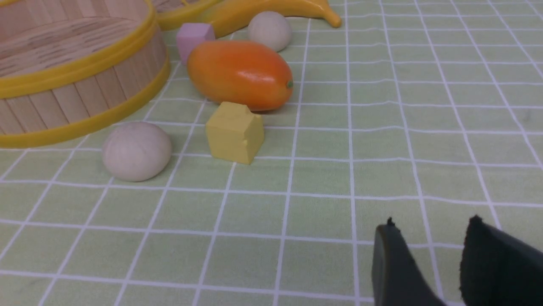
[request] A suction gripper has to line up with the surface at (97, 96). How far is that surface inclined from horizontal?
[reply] ~90 degrees
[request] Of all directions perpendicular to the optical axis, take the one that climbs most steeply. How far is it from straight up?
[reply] ~42 degrees
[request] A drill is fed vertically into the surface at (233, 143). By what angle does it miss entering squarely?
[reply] ~89 degrees
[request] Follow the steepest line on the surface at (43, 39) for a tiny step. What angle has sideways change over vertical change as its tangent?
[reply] ~88 degrees
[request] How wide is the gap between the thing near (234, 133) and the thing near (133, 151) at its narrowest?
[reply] ~1.2 inches
